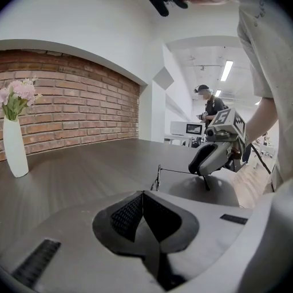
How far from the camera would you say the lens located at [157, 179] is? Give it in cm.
21.7 cm.
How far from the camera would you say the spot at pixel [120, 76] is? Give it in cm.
74.0 cm.
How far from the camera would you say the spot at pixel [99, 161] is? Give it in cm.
30.5 cm.
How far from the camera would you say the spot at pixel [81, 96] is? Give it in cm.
49.9 cm.
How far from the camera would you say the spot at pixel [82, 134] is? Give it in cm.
56.9 cm.
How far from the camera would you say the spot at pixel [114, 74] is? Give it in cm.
67.8 cm.
